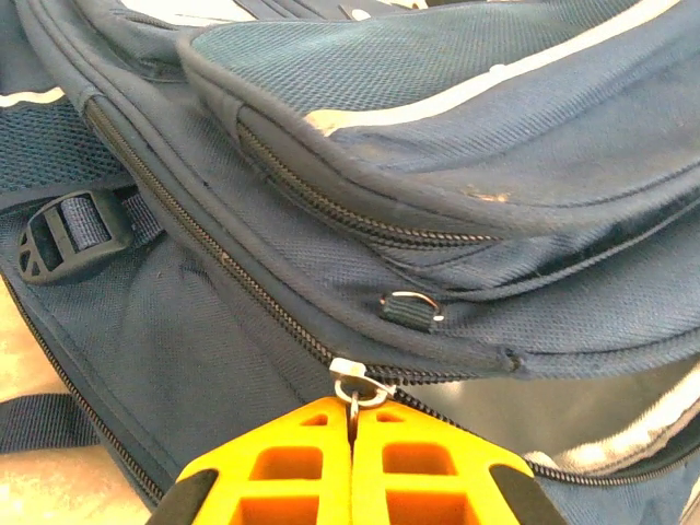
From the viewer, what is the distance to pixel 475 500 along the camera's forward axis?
0.182 feet

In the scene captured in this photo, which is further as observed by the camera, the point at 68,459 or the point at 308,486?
the point at 68,459

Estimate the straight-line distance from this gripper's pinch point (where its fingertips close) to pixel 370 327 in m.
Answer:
0.023

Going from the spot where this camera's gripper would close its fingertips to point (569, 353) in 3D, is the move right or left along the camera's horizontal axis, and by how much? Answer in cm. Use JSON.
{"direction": "right", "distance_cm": 4.1}

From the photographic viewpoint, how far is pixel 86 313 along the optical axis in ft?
0.545

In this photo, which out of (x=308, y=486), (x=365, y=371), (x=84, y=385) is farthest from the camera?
(x=84, y=385)

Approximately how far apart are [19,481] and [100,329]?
0.072 metres

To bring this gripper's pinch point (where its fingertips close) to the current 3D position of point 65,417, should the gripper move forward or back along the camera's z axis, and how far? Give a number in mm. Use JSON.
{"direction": "forward", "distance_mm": 89}

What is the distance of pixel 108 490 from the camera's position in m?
0.183

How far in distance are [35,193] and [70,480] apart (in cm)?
12.1

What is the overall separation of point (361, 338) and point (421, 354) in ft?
0.041

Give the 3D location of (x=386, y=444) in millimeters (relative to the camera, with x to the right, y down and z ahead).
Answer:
(7, 30, 70)

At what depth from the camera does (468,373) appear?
8.3 cm

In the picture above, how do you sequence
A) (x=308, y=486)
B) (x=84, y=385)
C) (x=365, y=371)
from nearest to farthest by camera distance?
(x=308, y=486) < (x=365, y=371) < (x=84, y=385)

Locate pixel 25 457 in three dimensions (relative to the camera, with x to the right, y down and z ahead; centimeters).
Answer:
(-13.3, 8.1, 17.5)

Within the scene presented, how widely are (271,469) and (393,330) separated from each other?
3.4 cm

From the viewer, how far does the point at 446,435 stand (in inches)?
2.82

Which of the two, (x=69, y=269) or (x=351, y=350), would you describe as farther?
(x=69, y=269)

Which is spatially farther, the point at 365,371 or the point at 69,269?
the point at 69,269

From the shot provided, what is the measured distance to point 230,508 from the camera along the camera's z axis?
5.5 cm

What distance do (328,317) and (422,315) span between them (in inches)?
0.77

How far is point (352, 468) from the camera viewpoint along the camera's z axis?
6.3cm

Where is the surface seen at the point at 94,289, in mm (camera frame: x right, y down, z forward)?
(-100, 11, 169)

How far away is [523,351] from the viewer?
8.2cm

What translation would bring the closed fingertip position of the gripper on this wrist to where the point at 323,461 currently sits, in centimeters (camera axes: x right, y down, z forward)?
(-0.6, -0.3, -2.6)

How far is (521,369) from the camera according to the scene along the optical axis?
0.266 ft

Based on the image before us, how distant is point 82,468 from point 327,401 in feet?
0.517
